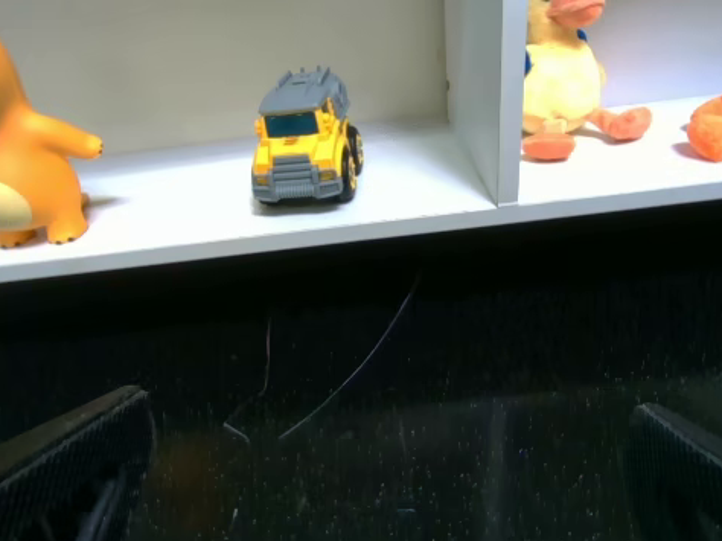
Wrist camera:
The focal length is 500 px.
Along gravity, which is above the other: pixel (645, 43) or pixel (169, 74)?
pixel (169, 74)

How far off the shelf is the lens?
0.142 meters

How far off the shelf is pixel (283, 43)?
0.074 meters

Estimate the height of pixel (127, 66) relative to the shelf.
0.074 meters

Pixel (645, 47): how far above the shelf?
0.038 meters

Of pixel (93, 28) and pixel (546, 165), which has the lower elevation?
pixel (546, 165)

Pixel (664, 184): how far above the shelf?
0.000 meters

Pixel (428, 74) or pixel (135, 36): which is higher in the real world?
pixel (135, 36)

